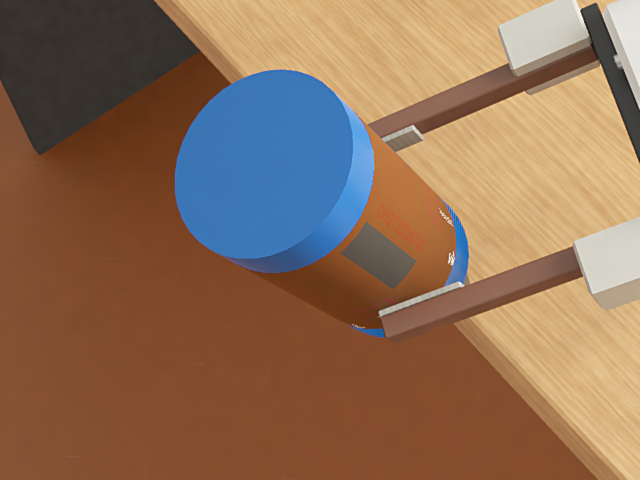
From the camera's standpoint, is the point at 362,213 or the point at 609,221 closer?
the point at 362,213

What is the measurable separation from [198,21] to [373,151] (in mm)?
381

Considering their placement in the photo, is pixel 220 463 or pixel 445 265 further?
pixel 220 463

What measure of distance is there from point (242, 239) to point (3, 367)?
1.31m

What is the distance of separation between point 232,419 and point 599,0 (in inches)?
38.08

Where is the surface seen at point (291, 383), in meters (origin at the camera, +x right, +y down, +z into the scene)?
(-0.041, 0.204, 1.516)

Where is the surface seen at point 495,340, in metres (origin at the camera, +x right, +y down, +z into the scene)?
(0.094, 0.054, 0.571)

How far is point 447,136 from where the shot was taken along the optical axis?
62.4 centimetres

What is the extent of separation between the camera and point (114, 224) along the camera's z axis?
1.62 m

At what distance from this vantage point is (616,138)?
624 millimetres

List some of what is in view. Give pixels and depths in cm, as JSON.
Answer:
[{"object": "bottle", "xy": [314, 200], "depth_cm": 29.2}]

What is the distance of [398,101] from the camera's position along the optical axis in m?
0.64

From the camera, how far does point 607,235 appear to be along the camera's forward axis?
32.1 cm

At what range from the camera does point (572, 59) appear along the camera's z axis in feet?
1.15

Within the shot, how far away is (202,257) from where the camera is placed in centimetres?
160.0

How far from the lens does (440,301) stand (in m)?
0.34
